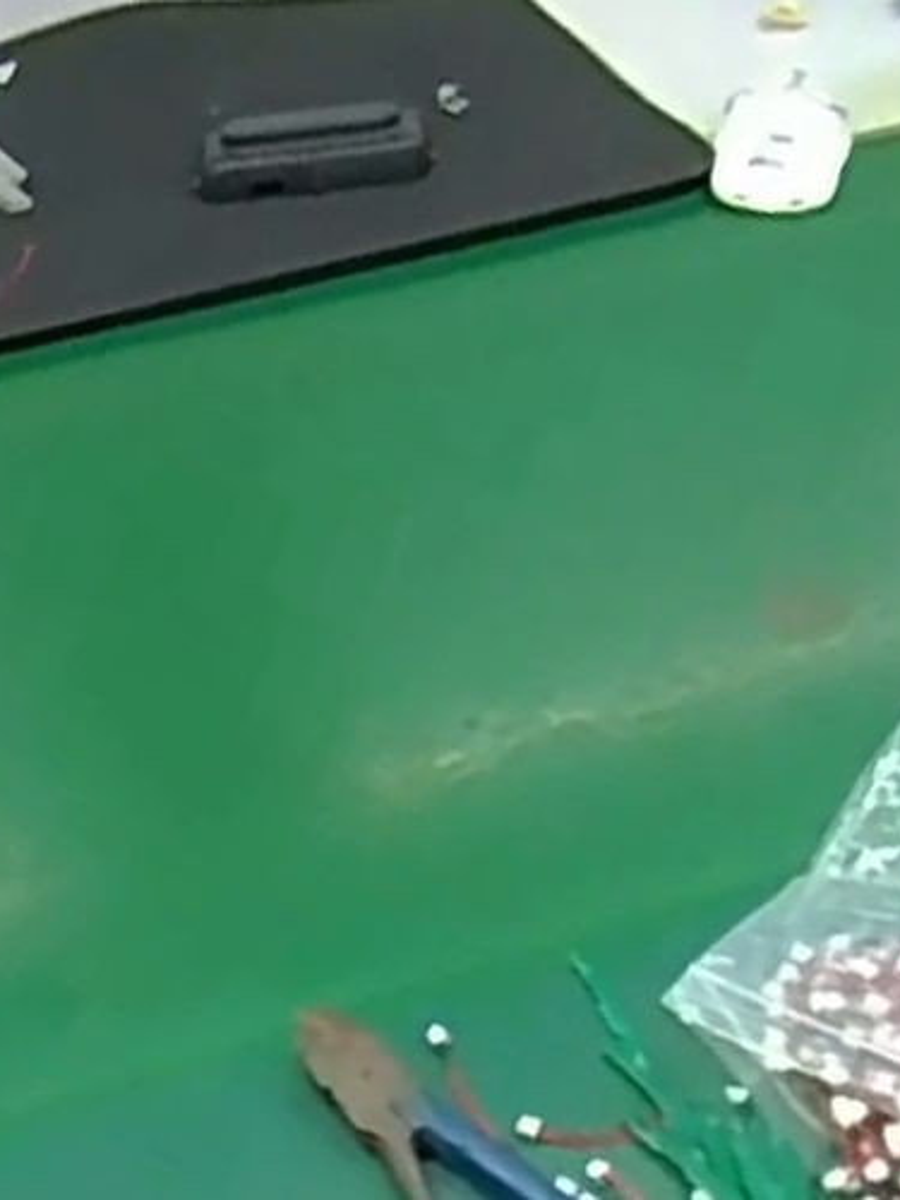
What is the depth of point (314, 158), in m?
0.81
